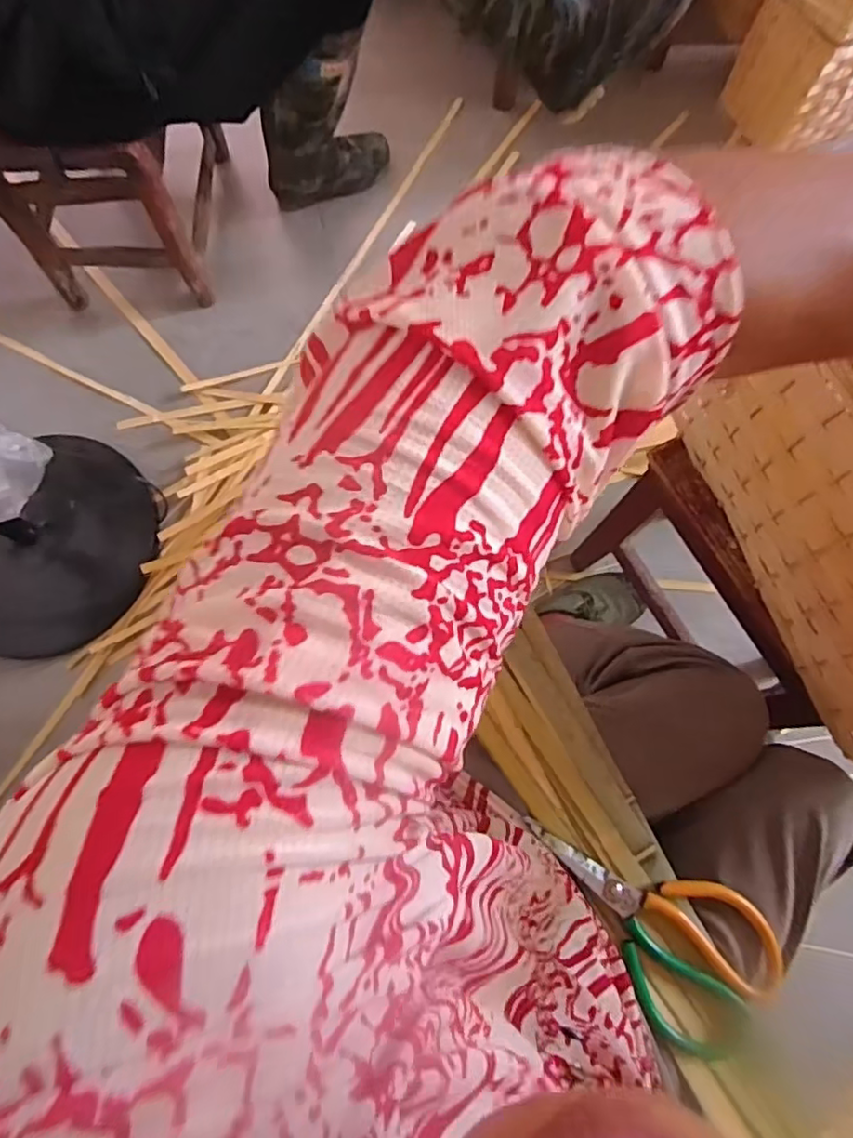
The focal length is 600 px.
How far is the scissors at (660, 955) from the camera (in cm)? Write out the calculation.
Opposite edges: (531, 819), (672, 1049)
Physical size parallel to the image plane ≈ 19.2 cm
Size in pixels = √((672 − 531)² + (1049 − 819)²) = 270 px
Depth = focal length × physical size / size in pixels = 600 × 19.2 / 270 = 42.7 cm
